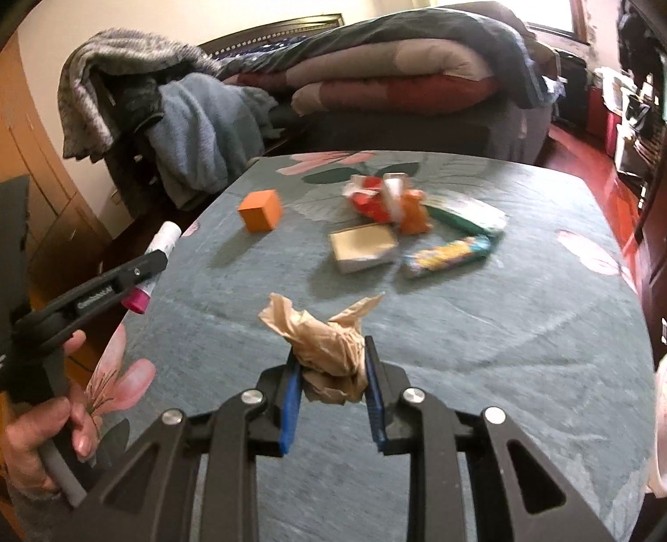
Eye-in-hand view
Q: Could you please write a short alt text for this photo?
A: A gripper holds a piece of crumpled paper above a table with small items on it.
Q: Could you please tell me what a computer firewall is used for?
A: Filtering network traffic to block unwanted access
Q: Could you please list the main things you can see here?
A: Gripper, crumpled paper, cube, small box, packets, table, bedding
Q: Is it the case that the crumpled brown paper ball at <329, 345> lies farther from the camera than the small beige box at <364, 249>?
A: No.
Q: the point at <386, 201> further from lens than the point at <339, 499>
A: Yes.
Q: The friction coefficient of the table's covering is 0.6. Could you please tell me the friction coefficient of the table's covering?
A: 0.6
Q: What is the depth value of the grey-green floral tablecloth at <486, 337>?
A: 165 mm.
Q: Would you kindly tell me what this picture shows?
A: A black gripper holds crumpled brown paper over a round-edged, flower-patterned table with a few small objects, while folded bedding and clothes are piled up behind it.
